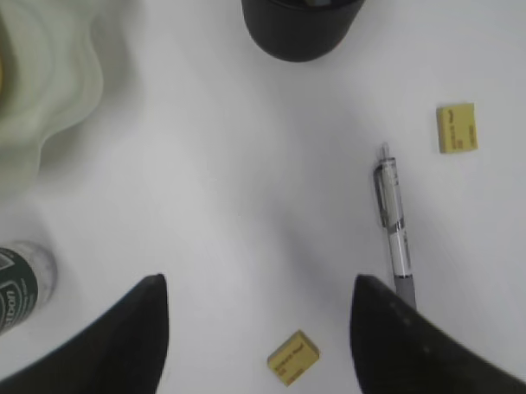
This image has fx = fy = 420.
up/down move to align with the eraser @ <292, 356> (tool frame) - 6 inches down
fingertips to the pen @ <394, 225> along approach axis - 7 inches
the pen @ <394, 225> horizontal side vs hand - Right
